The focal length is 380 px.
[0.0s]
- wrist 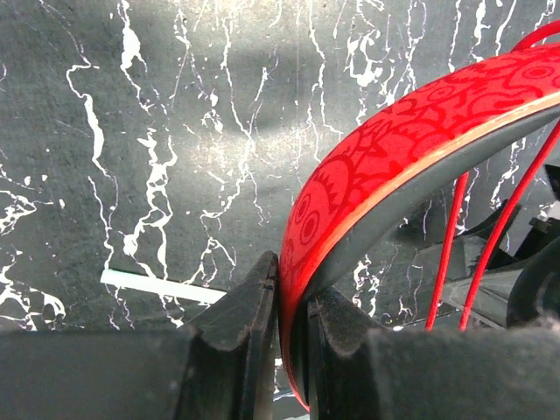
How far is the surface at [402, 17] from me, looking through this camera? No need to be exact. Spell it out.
three hundred seventeen millimetres

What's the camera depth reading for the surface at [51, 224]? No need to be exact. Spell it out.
three hundred fourteen millimetres

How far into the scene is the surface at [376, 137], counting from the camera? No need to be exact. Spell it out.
ninety-five millimetres

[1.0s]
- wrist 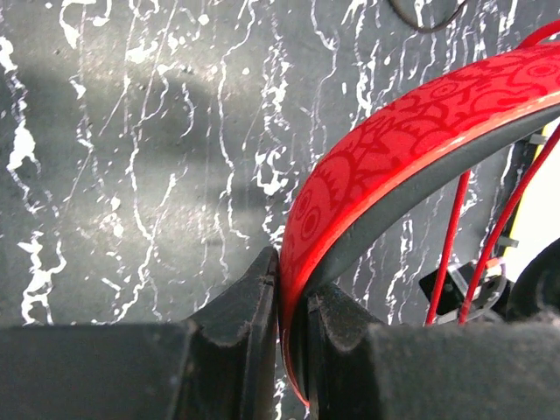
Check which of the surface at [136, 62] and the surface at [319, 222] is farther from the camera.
the surface at [136, 62]

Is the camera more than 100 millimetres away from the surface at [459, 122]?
no

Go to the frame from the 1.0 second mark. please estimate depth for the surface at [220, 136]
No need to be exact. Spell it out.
three hundred seventeen millimetres

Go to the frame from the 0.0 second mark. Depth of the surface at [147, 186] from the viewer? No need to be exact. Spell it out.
three hundred twenty-two millimetres

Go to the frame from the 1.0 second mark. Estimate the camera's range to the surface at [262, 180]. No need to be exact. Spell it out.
three hundred forty-six millimetres

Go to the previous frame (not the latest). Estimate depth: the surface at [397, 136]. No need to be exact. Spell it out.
ninety millimetres

